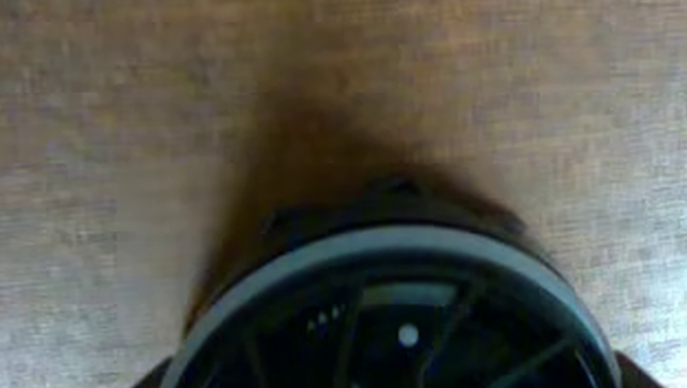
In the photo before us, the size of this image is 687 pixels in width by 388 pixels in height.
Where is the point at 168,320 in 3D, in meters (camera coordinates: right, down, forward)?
(-0.024, 0.017, 0.103)

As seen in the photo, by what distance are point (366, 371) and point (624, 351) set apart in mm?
44

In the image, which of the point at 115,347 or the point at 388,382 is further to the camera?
the point at 115,347

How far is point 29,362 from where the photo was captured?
0.11m

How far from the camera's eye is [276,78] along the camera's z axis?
0.301ft

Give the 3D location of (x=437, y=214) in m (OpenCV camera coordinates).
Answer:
(0.012, 0.002, 0.087)

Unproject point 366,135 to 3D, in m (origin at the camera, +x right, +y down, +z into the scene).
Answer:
(0.003, -0.008, 0.094)

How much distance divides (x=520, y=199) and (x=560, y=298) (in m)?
0.02

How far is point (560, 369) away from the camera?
82mm

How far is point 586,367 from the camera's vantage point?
0.08 metres

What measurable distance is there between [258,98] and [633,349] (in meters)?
0.07

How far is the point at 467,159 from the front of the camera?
9.5 cm

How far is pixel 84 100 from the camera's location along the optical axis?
3.68 inches

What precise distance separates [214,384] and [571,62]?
0.192 ft

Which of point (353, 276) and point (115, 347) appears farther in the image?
point (115, 347)

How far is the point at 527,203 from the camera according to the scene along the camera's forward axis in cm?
9.7

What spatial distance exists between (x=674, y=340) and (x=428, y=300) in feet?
0.15

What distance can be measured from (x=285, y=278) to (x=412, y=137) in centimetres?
2.6

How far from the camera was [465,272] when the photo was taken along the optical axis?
0.266ft

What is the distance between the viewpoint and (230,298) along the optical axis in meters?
0.08
